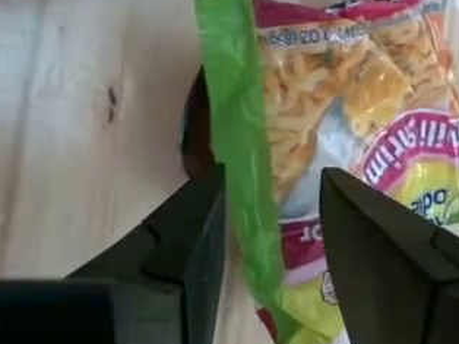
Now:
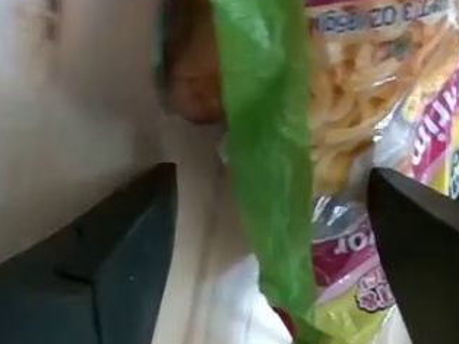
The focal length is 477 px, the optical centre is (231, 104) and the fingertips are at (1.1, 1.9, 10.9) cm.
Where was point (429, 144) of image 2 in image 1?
[386, 169]
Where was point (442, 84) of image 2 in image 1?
[394, 121]
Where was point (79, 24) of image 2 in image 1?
[128, 111]
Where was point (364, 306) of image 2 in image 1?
[328, 299]
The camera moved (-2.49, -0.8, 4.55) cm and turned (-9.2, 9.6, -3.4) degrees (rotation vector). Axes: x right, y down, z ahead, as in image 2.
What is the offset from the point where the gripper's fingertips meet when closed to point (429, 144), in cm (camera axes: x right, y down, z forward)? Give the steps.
Same point in image 1: (386, 169)
Lens distortion: small
Corrected for the turn = (386, 169) rotated by (9.2, -9.6, 3.4) degrees = (299, 97)
Disparity in x = 299 − 429 = -130 px
Pixels from centre = 299 − 231 = 68 px
Depth = (focal length × move right − pixels from centre × move ahead) ÷ disparity = (477 × (-2.49) − 68 × 4.55) ÷ (-130) = (-1187.73 − 309.4) ÷ (-130) = -1497.13 ÷ (-130) = 11.5 cm
Right of the camera = (x − centre x) × depth ÷ focal length = (429 − 231) × 11.5 ÷ 477 = 4.8 cm
Down from the camera = (y − centre y) × depth ÷ focal length = (144 − 104) × 11.5 ÷ 477 = 1.0 cm
Offset = (right, down, depth) − fingertips = (4.8, 1.0, 11.5) − (1.1, 1.9, 10.9) = (3.7, -0.9, 0.6) cm
Between the fingers? maybe
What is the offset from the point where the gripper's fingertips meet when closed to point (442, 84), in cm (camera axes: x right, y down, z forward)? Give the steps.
Same point in image 1: (394, 121)
Lens distortion: small
Corrected for the turn = (394, 121) rotated by (9.2, -9.6, 3.4) degrees = (310, 52)
Disparity in x = 310 − 442 = -132 px
Pixels from centre = 310 − 231 = 79 px
Depth = (focal length × move right − pixels from centre × move ahead) ÷ disparity = (477 × (-2.49) − 79 × 4.55) ÷ (-132) = (-1187.73 − 359.45) ÷ (-132) = -1547.18 ÷ (-132) = 11.7 cm
Right of the camera = (x − centre x) × depth ÷ focal length = (442 − 231) × 11.7 ÷ 477 = 5.2 cm
Down from the camera = (y − centre y) × depth ÷ focal length = (84 − 104) × 11.7 ÷ 477 = -0.5 cm
Offset = (right, down, depth) − fingertips = (5.2, -0.5, 11.7) − (1.1, 1.9, 10.9) = (4.1, -2.4, 0.8) cm
Between the fingers? no
